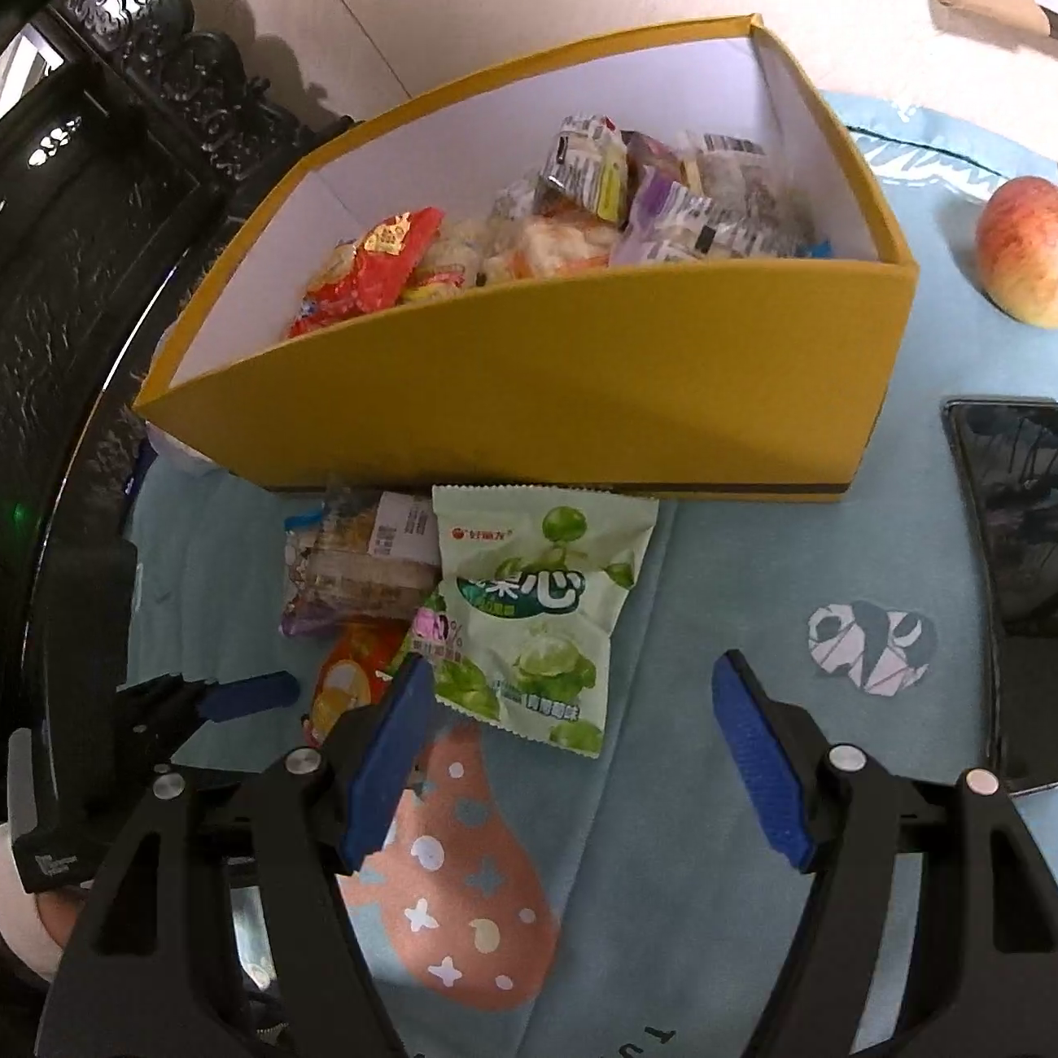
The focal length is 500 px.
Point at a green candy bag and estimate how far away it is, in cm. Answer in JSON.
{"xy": [539, 567], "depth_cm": 18.3}
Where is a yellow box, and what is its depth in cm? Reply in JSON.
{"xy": [724, 376], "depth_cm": 11.9}
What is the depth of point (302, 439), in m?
0.188
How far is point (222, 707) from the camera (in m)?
0.184
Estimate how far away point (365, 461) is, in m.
0.204
